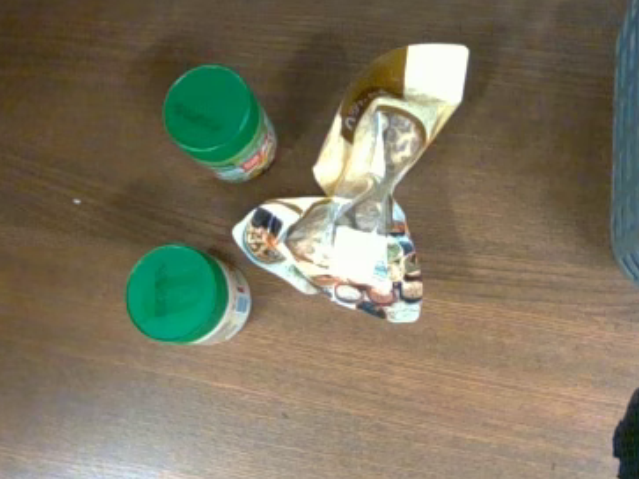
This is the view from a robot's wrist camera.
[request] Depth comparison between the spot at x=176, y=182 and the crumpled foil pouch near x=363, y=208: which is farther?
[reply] The spot at x=176, y=182.
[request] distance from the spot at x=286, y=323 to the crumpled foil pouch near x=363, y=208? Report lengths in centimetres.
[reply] 11.4 centimetres.
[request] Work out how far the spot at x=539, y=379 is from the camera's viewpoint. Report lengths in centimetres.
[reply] 41.1 centimetres.
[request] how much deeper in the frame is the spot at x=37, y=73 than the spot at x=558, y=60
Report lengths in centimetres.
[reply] 8.8 centimetres.
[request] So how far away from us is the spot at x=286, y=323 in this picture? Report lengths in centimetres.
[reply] 45.2 centimetres.
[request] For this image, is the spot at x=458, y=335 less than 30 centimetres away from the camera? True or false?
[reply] False.
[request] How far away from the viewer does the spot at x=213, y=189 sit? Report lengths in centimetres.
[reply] 48.4 centimetres.
